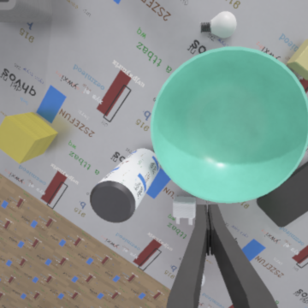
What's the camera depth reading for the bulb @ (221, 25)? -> About 27 cm.
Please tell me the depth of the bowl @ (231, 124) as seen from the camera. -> About 32 cm.
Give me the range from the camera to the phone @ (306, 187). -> About 32 cm.
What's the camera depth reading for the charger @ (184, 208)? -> About 37 cm.
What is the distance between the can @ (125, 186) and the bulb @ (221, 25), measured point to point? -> About 23 cm.
